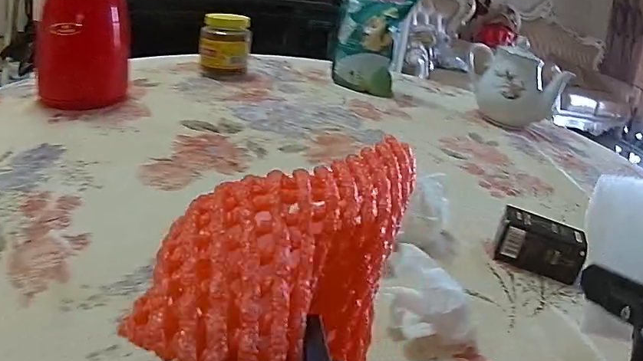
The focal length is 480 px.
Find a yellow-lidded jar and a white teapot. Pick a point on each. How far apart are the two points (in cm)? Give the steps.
Yellow-lidded jar: pixel (224, 46), depth ≈ 77.3 cm
White teapot: pixel (506, 77), depth ≈ 74.4 cm
Offset in the image plane ≈ 50.0 cm
Depth offset = 77.3 − 74.4 = 2.9 cm
Straight-line distance = √(offset in the image plane² + depth offset²) = √(50.0² + 2.9²) = 50.1 cm
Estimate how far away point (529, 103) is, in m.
0.735
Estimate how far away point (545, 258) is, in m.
0.366
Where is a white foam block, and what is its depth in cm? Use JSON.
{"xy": [634, 219], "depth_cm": 18.5}
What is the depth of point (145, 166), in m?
0.467
